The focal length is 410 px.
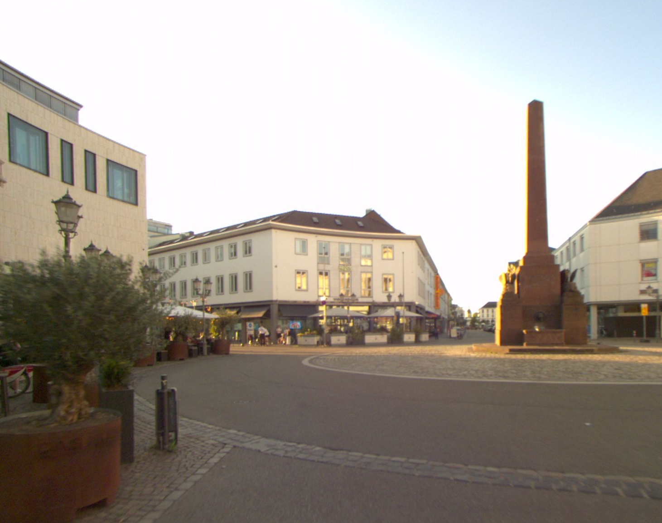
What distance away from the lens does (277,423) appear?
22.7 feet

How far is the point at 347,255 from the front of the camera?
43584 mm

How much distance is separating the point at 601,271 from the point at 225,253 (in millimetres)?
37638

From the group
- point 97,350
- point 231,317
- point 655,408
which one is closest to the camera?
point 97,350

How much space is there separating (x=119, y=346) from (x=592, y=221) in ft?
148

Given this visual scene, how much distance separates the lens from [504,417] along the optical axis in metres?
6.43

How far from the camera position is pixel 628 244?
36923 mm

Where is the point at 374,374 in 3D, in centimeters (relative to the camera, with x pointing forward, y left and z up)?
(1280, -143, -362)

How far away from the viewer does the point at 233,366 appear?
17662 mm

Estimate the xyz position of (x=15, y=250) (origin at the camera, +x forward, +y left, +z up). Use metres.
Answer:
(23.54, 16.14, 0.34)

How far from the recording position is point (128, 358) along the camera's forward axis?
13.1 feet

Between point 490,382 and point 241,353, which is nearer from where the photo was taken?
point 490,382

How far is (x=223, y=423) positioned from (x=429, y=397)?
4275mm

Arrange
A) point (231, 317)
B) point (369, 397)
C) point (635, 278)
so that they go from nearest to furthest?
point (369, 397) → point (231, 317) → point (635, 278)

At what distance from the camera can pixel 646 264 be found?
118 ft

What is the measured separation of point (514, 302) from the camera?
1753 cm

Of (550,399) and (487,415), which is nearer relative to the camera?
(487,415)

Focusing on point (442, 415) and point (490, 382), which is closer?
point (442, 415)

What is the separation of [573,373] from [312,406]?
306 inches

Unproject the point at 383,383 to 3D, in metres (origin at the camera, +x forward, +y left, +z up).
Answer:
(10.69, -1.42, -3.28)

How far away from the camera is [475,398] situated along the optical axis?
8050mm

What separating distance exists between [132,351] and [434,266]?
63846 millimetres

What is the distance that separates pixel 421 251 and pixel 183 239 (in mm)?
31038
